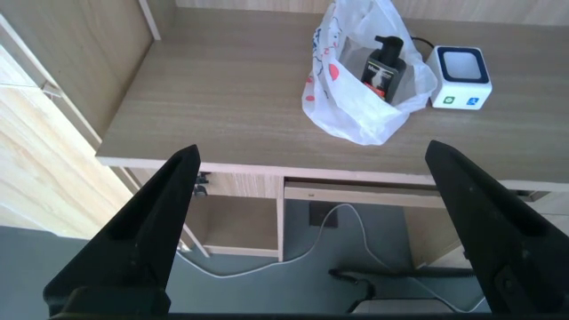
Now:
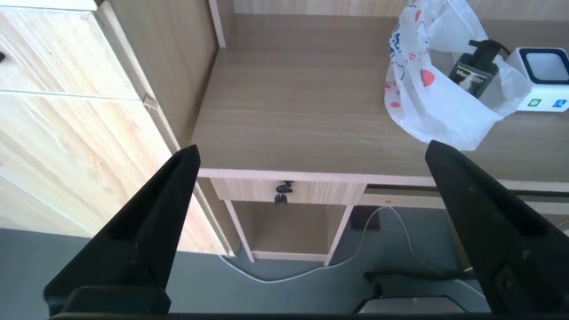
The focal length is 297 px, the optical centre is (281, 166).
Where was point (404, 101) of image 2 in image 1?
[318, 95]
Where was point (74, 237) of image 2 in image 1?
[30, 230]
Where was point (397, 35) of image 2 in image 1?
[319, 30]
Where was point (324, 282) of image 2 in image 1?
[277, 277]
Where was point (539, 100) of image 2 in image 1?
[452, 98]
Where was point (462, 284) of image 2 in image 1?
[414, 281]
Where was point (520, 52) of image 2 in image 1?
[438, 50]
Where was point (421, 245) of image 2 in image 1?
[376, 242]
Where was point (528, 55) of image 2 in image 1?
[445, 54]
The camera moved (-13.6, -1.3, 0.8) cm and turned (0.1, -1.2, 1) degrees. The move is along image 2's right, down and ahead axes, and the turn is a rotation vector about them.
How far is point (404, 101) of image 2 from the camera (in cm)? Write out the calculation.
Same point in image 1: (318, 95)
Lens distortion: small
With the camera's turn undone = (318, 95) rotated by (-0.1, 1.2, -1) degrees = (323, 95)
Disparity in x = 323 − 404 = -81 px
Pixels from centre = 323 − 281 = 42 px
Depth = (focal length × move right − pixels from centre × move ahead) ÷ disparity = (297 × (-13.6) − 42 × 0.8) ÷ (-81) = (-4039.2 − 33.6) ÷ (-81) = -4072.8 ÷ (-81) = 50.3 cm
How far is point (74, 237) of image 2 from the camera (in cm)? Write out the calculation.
Same point in image 1: (30, 230)
Lens distortion: small
With the camera's turn undone = (30, 230) rotated by (-0.1, 1.2, -1) degrees = (42, 234)
Disparity in x = 42 − 74 = -32 px
Pixels from centre = 42 − 281 = -239 px
Depth = (focal length × move right − pixels from centre × move ahead) ÷ disparity = (297 × (-13.6) − (-239) × 0.8) ÷ (-32) = (-4039.2 − (-191.2)) ÷ (-32) = -3848 ÷ (-32) = 120.2 cm
